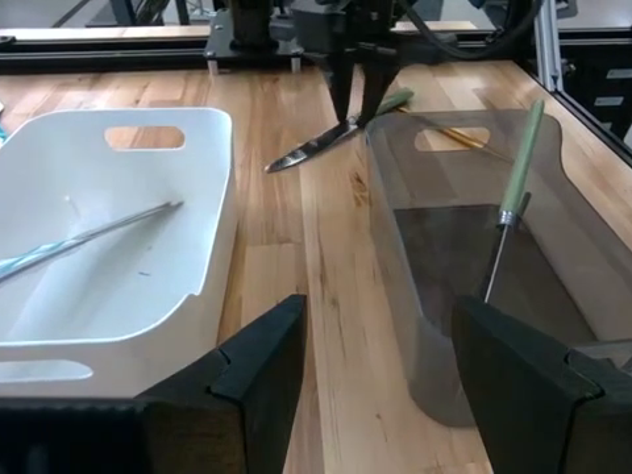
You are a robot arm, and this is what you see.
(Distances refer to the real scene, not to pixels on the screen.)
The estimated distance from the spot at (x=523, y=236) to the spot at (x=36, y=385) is 12.4 in.
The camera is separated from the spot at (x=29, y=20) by 136.5 in.
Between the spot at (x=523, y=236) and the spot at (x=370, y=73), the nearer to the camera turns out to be the spot at (x=523, y=236).
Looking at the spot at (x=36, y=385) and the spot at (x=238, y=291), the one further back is the spot at (x=238, y=291).
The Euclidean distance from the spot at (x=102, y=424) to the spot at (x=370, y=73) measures 15.8 in.
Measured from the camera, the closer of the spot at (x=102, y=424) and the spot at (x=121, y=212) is the spot at (x=102, y=424).
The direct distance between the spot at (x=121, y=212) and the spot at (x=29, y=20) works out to 161.3 in.
